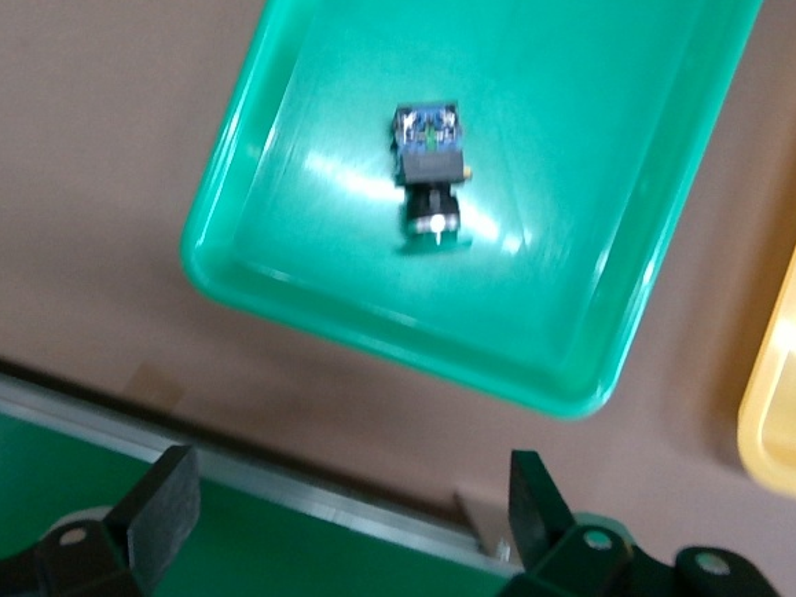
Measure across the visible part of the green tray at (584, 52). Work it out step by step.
Real span ≈ 25.1 cm
Edges: (257, 31), (689, 187)
Span in the image = √((689 − 257)² + (187 − 31)²) = 459 px
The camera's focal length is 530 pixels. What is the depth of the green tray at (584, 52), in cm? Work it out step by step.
Depth = focal length × real span ÷ span in the image = 530 × 25.1 ÷ 459 = 29.0 cm
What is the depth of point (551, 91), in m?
0.313
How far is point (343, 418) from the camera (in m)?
0.314
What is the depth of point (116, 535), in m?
0.113
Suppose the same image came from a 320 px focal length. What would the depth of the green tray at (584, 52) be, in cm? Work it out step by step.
Depth = focal length × real span ÷ span in the image = 320 × 25.1 ÷ 459 = 17.5 cm
